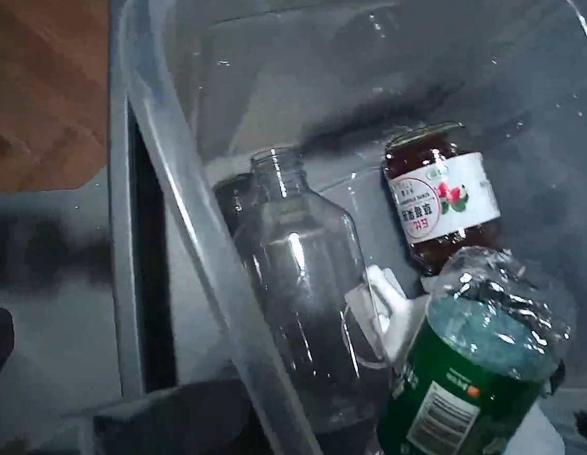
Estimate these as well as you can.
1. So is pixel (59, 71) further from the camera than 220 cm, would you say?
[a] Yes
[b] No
b
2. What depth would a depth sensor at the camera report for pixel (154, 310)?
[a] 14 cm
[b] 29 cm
b
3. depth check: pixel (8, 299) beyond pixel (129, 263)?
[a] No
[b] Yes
b
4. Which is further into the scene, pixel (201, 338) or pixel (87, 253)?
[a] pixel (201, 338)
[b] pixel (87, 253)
b
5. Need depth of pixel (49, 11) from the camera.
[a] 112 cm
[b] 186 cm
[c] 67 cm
a
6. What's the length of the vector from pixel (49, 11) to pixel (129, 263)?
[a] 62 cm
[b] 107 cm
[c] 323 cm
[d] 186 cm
b
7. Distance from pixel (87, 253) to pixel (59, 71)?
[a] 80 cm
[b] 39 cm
b
